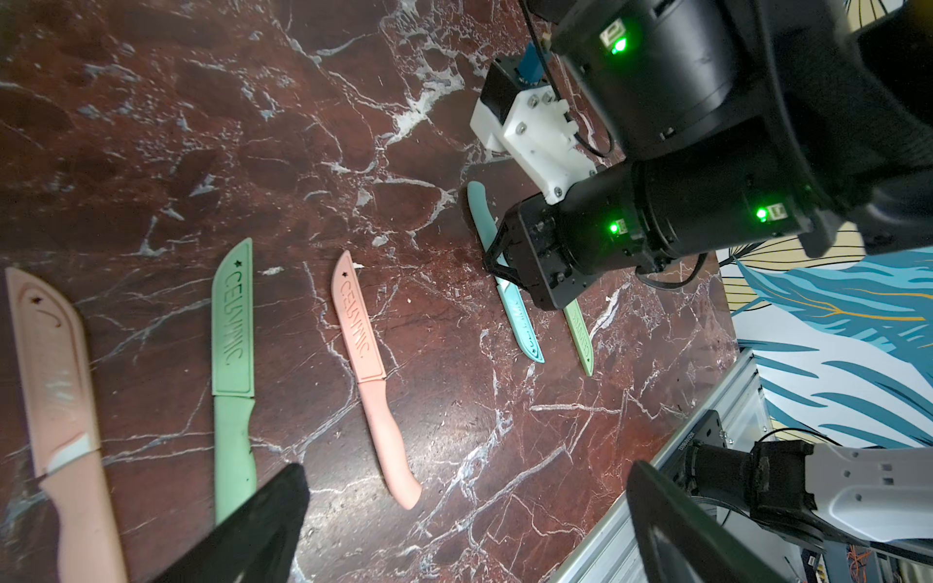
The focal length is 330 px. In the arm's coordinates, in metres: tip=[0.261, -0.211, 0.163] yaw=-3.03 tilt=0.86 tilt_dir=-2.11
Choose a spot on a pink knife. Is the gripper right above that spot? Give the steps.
Pink knife: at (403, 484)
Where the gripper would land: (336, 408)
Error right in the picture ≈ 0.045 m
Error up in the picture ≈ -0.049 m
Picture right, in the arm's axes = (cos(yaw), sin(yaw)) = (cos(-3.03), sin(-3.03)) = (-0.994, -0.111)
Picture up, in the arm's axes = (-sin(yaw), cos(yaw)) = (0.111, -0.994)
Move = error right × picture right + error up × picture up = 0.045 × (-0.994, -0.111) + (-0.049) × (0.111, -0.994) = (-0.050, 0.044) m
New position = tip + move = (0.261, -0.211) + (-0.050, 0.044) = (0.211, -0.167) m
Length of the move = √((-0.050)² + 0.044²) = 0.067 m
Lined up (within 0.02 m)? 0.067 ≥ 0.02, so no
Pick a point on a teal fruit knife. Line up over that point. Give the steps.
Teal fruit knife: at (231, 292)
Where the gripper would land: (336, 408)
Error right in the picture ≈ -0.063 m
Error up in the picture ≈ 0.065 m
Picture right, in the arm's axes = (cos(yaw), sin(yaw)) = (cos(-3.03), sin(-3.03)) = (-0.994, -0.111)
Picture up, in the arm's axes = (-sin(yaw), cos(yaw)) = (0.111, -0.994)
Move = error right × picture right + error up × picture up = -0.063 × (-0.994, -0.111) + 0.065 × (0.111, -0.994) = (0.070, -0.058) m
New position = tip + move = (0.261, -0.211) + (0.070, -0.058) = (0.331, -0.269) m
Length of the move = √(0.070² + (-0.058)²) = 0.091 m
Lined up before the move (within 0.02 m)? 0.091 ≥ 0.02, so no
